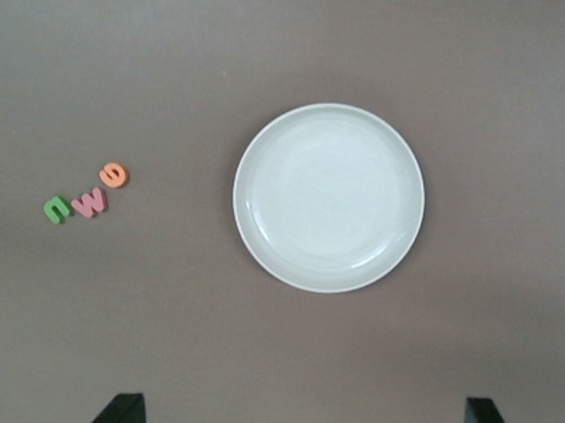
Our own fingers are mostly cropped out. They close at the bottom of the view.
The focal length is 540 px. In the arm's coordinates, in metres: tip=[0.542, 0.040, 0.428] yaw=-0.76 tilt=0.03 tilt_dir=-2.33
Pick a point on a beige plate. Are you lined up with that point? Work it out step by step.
Beige plate: at (330, 196)
Where the gripper would land: (331, 208)
Offset right in the picture ≈ -0.001 m
Offset up in the picture ≈ 0.013 m
Picture right, in the arm's axes = (cos(yaw), sin(yaw)) = (cos(-0.76), sin(-0.76)) = (0.725, -0.689)
Picture up, in the arm's axes = (-sin(yaw), cos(yaw)) = (0.689, 0.725)
Move = offset right × picture right + offset up × picture up = -0.001 × (0.725, -0.689) + 0.013 × (0.689, 0.725) = (0.008, 0.010) m
New position = tip + move = (0.542, 0.040) + (0.008, 0.010) = (0.550, 0.050) m
Distance to move = √(0.008² + 0.010²) = 0.013 m
Lined up (within 0.02 m)? 0.013 < 0.02, so yes
